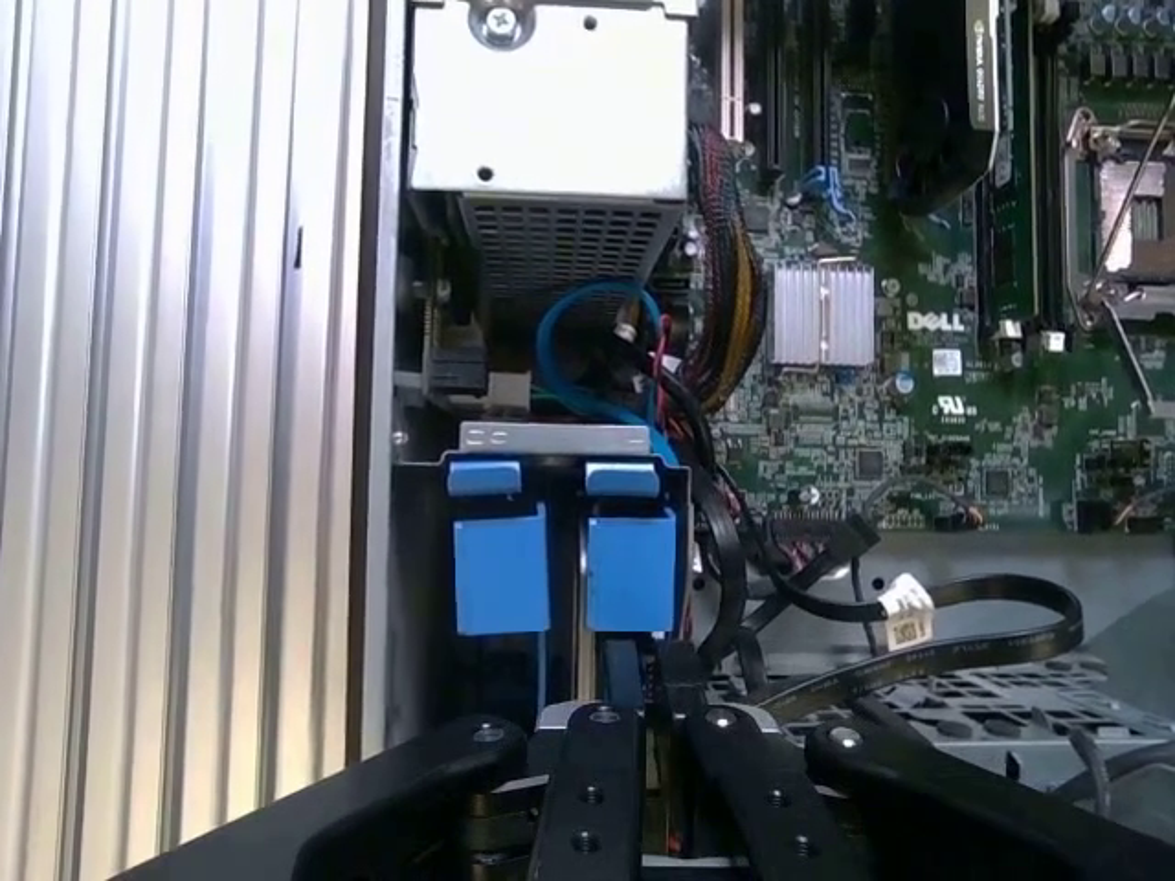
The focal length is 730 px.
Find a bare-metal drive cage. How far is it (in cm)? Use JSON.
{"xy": [553, 439], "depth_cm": 16.9}
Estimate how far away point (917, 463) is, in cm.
31.3
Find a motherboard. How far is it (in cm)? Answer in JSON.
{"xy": [918, 366], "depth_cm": 31.5}
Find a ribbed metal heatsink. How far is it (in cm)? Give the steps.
Position in the image: (821, 311)
Opposite edges: (823, 263), (823, 364)
Span in the image = 364 − 263 = 101 px
Real span ≈ 4.3 cm
Distance from the camera = focal length × real span / span in the image = 730 × 4.3 / 101 = 31.1 cm
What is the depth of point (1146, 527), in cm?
31.9
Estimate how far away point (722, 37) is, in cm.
30.7
